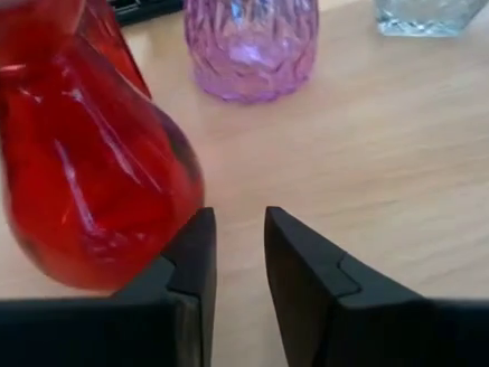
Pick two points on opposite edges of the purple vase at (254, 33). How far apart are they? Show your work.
Real span ≈ 6.7 cm
Edge pixels: (186, 33), (317, 33)
Span in the image = 317 - 186 = 131 px
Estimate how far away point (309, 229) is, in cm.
8.7
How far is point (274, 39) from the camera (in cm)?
17.0
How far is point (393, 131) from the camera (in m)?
0.167
